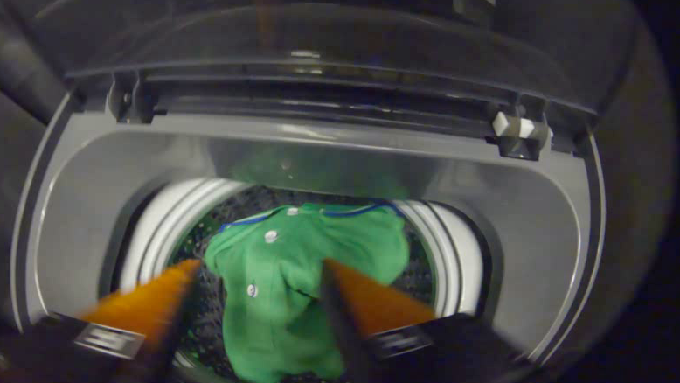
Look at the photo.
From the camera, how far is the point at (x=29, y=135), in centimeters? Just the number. 42.9
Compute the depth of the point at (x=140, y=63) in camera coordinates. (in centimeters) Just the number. 12.5
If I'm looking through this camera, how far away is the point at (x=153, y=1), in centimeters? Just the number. 8.2
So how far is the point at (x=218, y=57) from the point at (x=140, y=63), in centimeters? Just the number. 5.6
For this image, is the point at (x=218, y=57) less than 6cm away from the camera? Nope.
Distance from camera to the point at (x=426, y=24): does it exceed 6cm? Yep.
